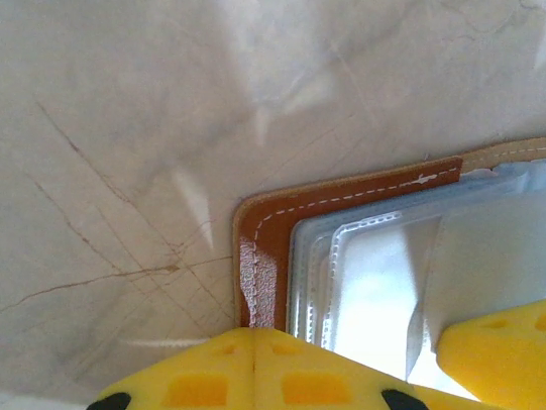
Please tell me the depth of the point at (527, 275) as seen from the camera.
(a) 129 mm
(b) 493 mm
(c) 252 mm

(a)

Measure the point at (394, 334) to the point at (472, 81), straight line.
(a) 140 mm
(b) 67 mm

(b)

Which one is more in the foreground, the point at (212, 67) or the point at (472, 81)?
(a) the point at (472, 81)
(b) the point at (212, 67)

(b)

Range to the point at (394, 334)?
(a) 109 mm
(b) 66 mm
(c) 180 mm
(d) 40 mm

(a)

